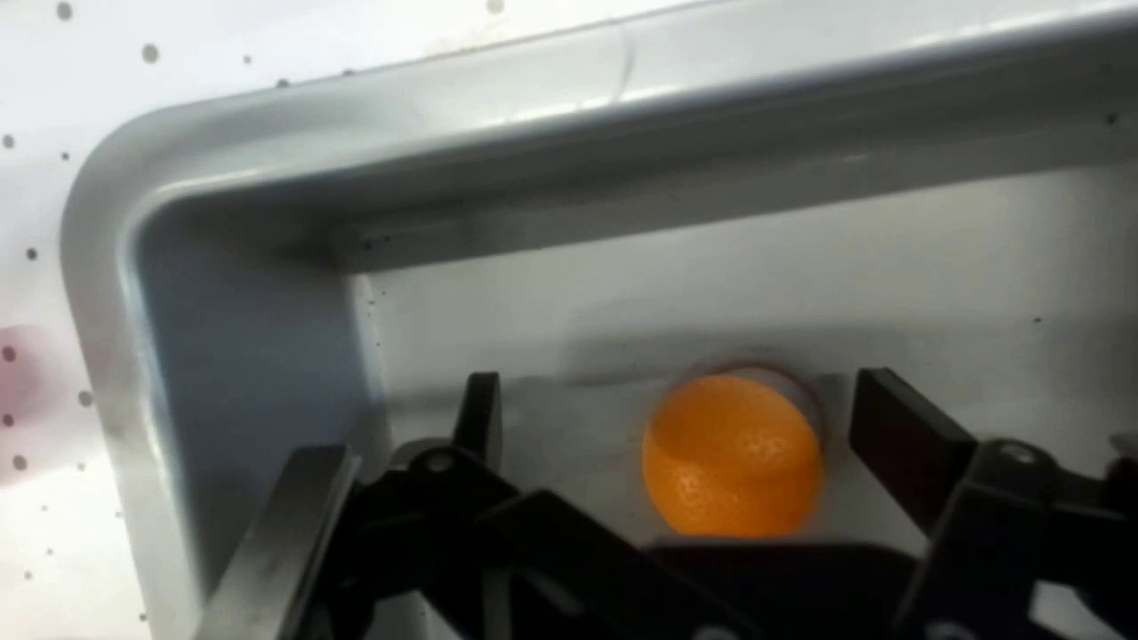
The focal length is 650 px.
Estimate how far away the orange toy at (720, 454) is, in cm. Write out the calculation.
Physical size: about 4.2 cm
Edge pixels: (641, 450), (824, 460)
Size in pixels = sqrt((824 - 641)^2 + (460 - 450)^2) = 183 px
Distance = focal length * physical size / size in pixels = 650 * 4.2 / 183 = 14.9 cm
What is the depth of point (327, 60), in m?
0.109
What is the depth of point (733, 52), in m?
0.098
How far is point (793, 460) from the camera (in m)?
0.146
